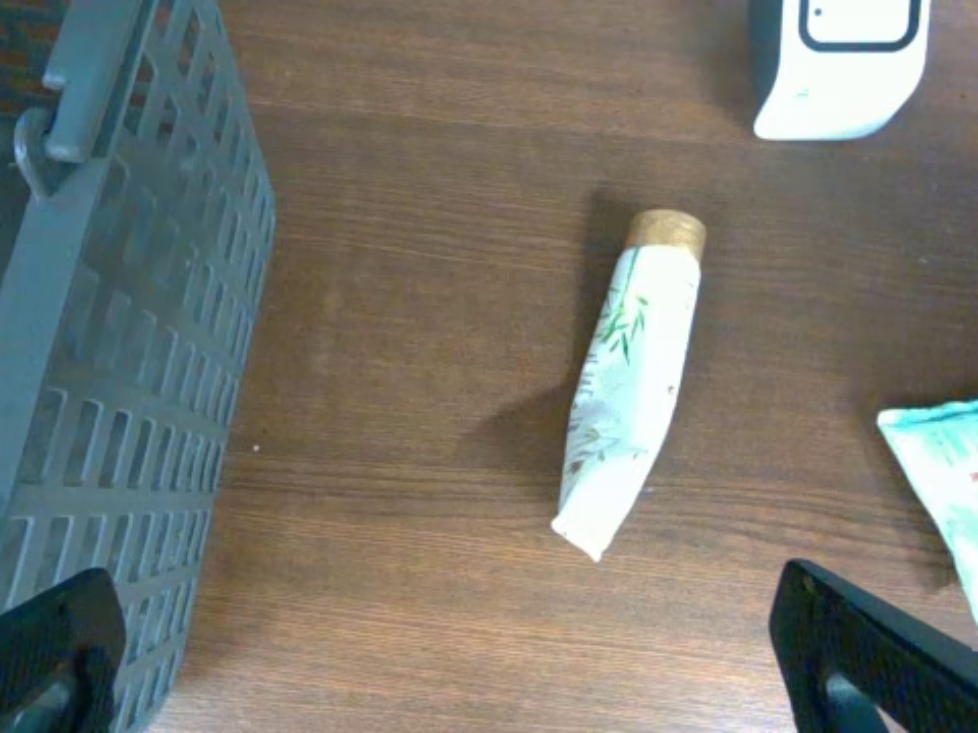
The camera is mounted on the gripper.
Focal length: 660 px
[request] How far is the teal packet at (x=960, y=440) displaced sideways from the gripper fingers? (Unit: centimeters) A rough figure will do.
[reply] Right: 30 centimeters.
[request] How far does the TCP still need to travel forward to reach the level of the teal packet? (Unit: centimeters) A rough figure will do.
[reply] ~26 centimeters.
